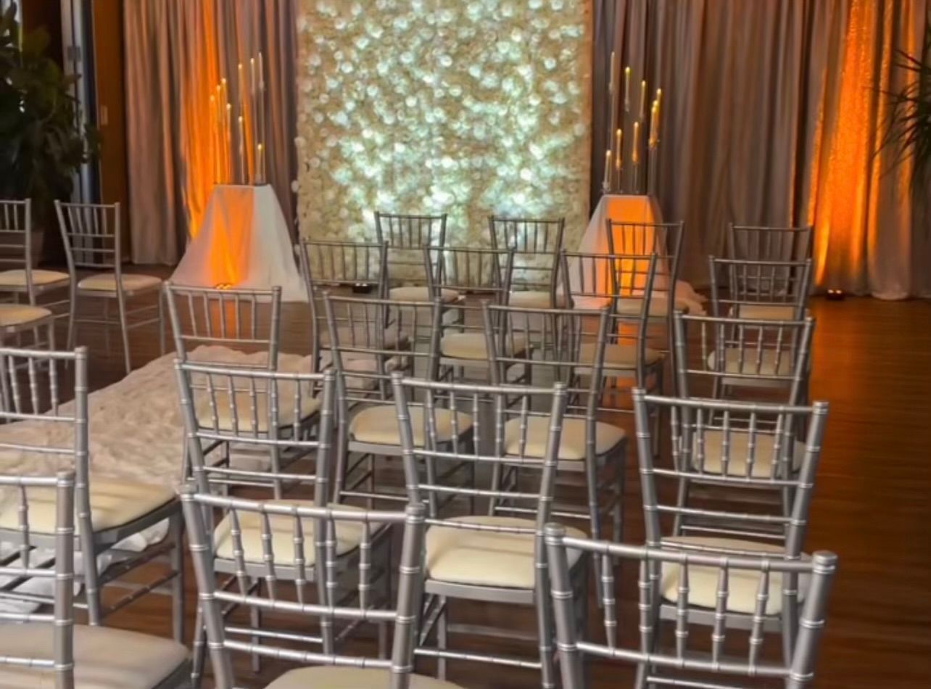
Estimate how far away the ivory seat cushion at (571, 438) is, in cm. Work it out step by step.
Endpoints: (505, 434), (624, 437)
Real size ≈ 34.1 cm
Size in the image = √((624 - 505)² + (437 - 434)²) = 119 px
Focal length ≈ 1120 px
Depth = focal length · real size / size in the image = 1120 · 34.1 / 119 = 320.9 cm
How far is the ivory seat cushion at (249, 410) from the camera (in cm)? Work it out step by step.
Endpoints: (194, 404), (318, 411)
Real size ≈ 39.1 cm
Size in the image = √((318 - 194)² + (411 - 404)²) = 124 px
Depth = focal length · real size / size in the image = 1120 · 39.1 / 124 = 353.2 cm
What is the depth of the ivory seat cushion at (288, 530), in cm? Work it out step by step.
Endpoints: (214, 533), (363, 533)
Real size ≈ 31.9 cm
Size in the image = 363 - 214 = 149 px
Depth = focal length · real size / size in the image = 1120 · 31.9 / 149 = 239.8 cm
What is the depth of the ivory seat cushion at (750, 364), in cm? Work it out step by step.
Endpoints: (707, 359), (793, 365)
Real size ≈ 33.1 cm
Size in the image = √((793 - 707)² + (365 - 359)²) = 86 px
Depth = focal length · real size / size in the image = 1120 · 33.1 / 86 = 431.1 cm
